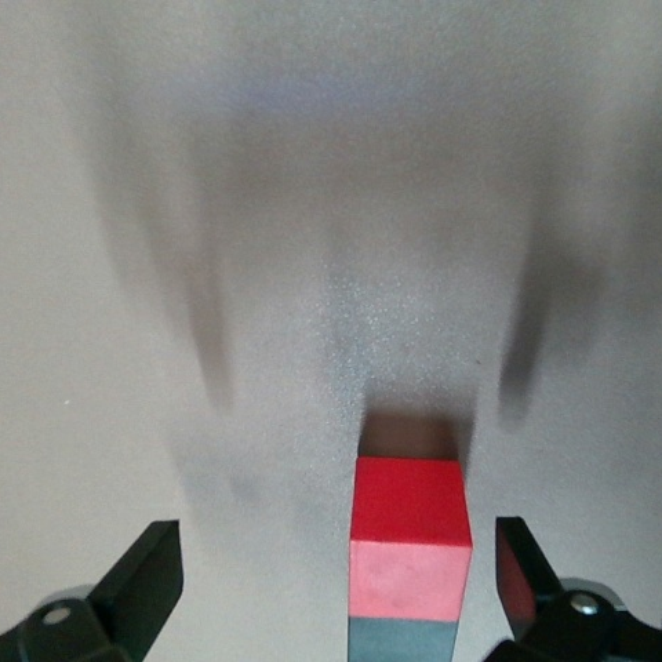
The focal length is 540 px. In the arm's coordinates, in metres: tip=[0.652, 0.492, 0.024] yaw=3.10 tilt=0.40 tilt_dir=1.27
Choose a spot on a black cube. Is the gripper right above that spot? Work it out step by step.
Black cube: pixel (402, 640)
Going straight down, the gripper lands at: (349, 471)
Gap right in the image ≈ 0.020 m
Gap up in the image ≈ -0.035 m
Image right, in the arm's axes = (cos(yaw), sin(yaw)) = (cos(3.10), sin(3.10)) = (-0.999, 0.042)
Image up, in the arm's axes = (-sin(yaw), cos(yaw)) = (-0.042, -0.999)
Move = gap right · image right + gap up · image up = 0.020 · (-0.999, 0.042) + (-0.035) · (-0.042, -0.999) = (-0.019, 0.036) m
New position = tip + move = (0.652, 0.492) + (-0.019, 0.036) = (0.633, 0.528) m
Distance to move = √((-0.019)² + 0.036²) = 0.041 m
Lined up (within 0.02 m)? 0.041 ≥ 0.02, so no
